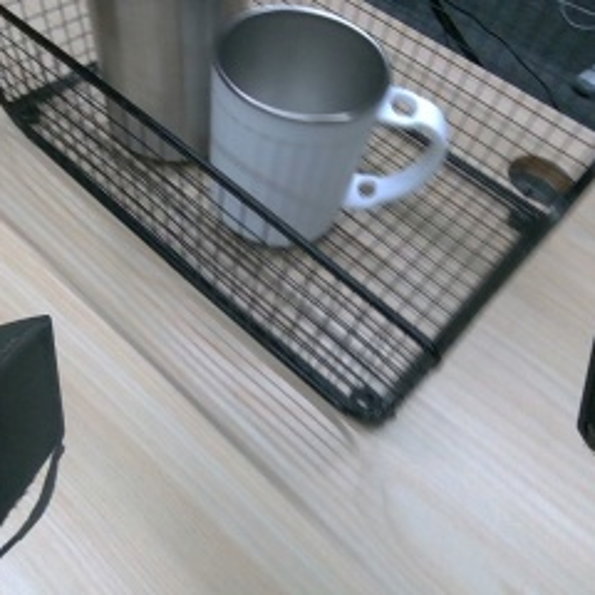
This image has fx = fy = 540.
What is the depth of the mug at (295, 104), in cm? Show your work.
Real size ≈ 12.8 cm
Opposite edges: (223, 32), (391, 200)
Size in pixels = √((391 - 223)² + (200 - 32)²) = 238 px
Depth = focal length × real size / size in pixels = 540 × 12.8 / 238 = 29.0 cm
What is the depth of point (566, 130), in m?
0.43
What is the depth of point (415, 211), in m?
0.36
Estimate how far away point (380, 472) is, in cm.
27.0
